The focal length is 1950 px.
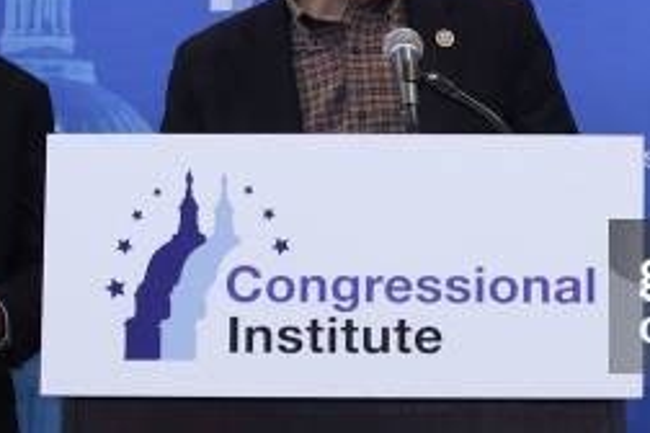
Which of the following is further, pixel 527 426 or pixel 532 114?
pixel 532 114

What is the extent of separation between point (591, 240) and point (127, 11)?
211 centimetres

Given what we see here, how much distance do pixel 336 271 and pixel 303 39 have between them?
1340 millimetres

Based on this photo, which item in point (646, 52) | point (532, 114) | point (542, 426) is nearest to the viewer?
point (542, 426)

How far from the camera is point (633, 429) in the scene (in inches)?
163

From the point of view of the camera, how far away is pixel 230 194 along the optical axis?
93.8 inches

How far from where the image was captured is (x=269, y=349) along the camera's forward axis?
2373 mm

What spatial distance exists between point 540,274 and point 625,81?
1.88 m

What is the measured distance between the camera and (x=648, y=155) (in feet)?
13.8

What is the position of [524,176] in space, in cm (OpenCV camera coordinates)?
(24, -5, 238)

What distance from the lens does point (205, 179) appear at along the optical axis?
2.38m

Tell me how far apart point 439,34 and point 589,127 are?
2.49 feet

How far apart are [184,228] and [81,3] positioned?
6.53 ft

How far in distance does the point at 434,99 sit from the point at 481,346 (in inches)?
41.5

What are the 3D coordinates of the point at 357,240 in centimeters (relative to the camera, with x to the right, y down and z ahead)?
(4, 3, 239)

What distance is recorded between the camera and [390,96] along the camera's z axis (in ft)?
11.6

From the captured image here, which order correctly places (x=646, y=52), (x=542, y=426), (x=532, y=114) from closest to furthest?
(x=542, y=426), (x=532, y=114), (x=646, y=52)

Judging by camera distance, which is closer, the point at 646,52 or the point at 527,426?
the point at 527,426

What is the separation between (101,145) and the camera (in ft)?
7.89

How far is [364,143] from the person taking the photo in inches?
93.9

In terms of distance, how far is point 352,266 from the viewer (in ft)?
7.82

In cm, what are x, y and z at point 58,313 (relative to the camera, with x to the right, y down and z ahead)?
(-32, 12, 238)

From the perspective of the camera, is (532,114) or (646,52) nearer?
(532,114)
